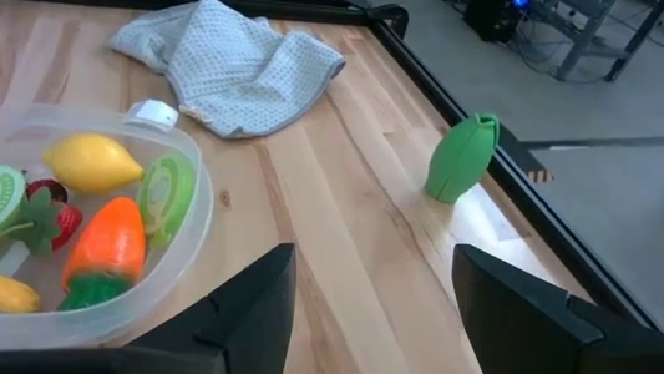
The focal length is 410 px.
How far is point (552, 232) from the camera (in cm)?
38.1
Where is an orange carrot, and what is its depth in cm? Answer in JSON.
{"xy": [109, 248], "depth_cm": 22.7}
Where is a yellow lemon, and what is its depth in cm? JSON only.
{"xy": [92, 163], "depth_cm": 27.9}
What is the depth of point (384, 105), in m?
0.51
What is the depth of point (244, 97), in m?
0.44
